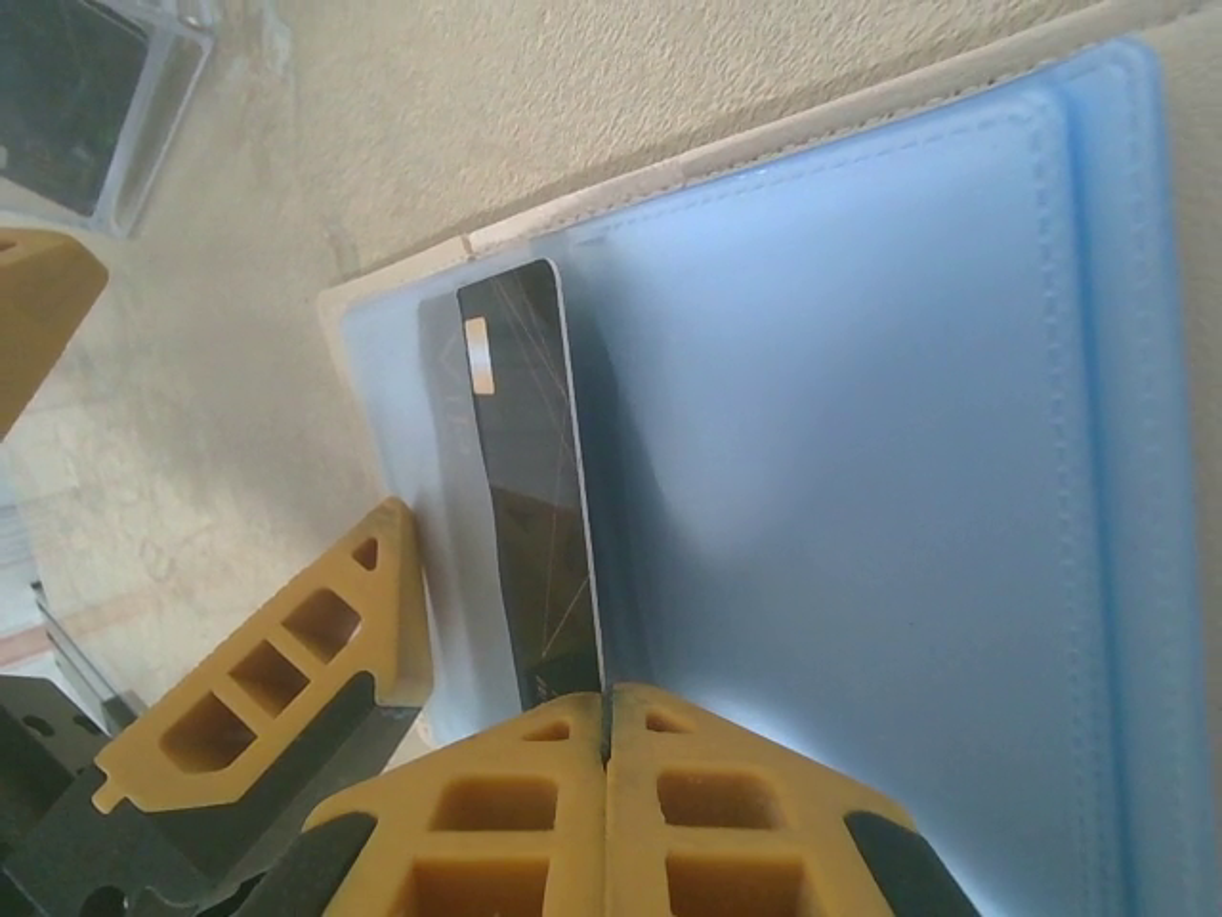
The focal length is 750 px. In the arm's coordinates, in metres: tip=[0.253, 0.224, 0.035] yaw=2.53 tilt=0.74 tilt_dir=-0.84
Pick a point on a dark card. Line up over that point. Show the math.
Dark card: pixel (531, 480)
Spot straight below the gripper: (713, 651)
Error right in the picture ≈ -0.027 m
Error up in the picture ≈ 0.023 m
Picture right, in the arm's axes = (cos(yaw), sin(yaw)) = (cos(2.53), sin(2.53)) = (-0.819, 0.574)
Picture up, in the arm's axes = (-sin(yaw), cos(yaw)) = (-0.574, -0.819)
Move = error right · picture right + error up · picture up = -0.027 · (-0.819, 0.574) + 0.023 · (-0.574, -0.819) = (0.009, -0.034) m
Target = tip + move = (0.253, 0.224) + (0.009, -0.034) = (0.262, 0.190) m
Length of the move = √(0.009² + (-0.034)²) = 0.035 m
Lined up before the move (within 0.02 m)? 0.035 ≥ 0.02, so no
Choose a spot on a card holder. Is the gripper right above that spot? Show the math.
Card holder: pixel (860, 480)
Spot straight below the gripper: (713, 651)
Error right in the picture ≈ 0.020 m
Error up in the picture ≈ 0.032 m
Picture right, in the arm's axes = (cos(yaw), sin(yaw)) = (cos(2.53), sin(2.53)) = (-0.819, 0.574)
Picture up, in the arm's axes = (-sin(yaw), cos(yaw)) = (-0.574, -0.819)
Move = error right · picture right + error up · picture up = 0.020 · (-0.819, 0.574) + 0.032 · (-0.574, -0.819) = (-0.035, -0.015) m
Target = tip + move = (0.253, 0.224) + (-0.035, -0.015) = (0.218, 0.209) m
Length of the move = √((-0.035)² + (-0.015)²) = 0.038 m
Lined up (within 0.02 m)? 0.038 ≥ 0.02, so no
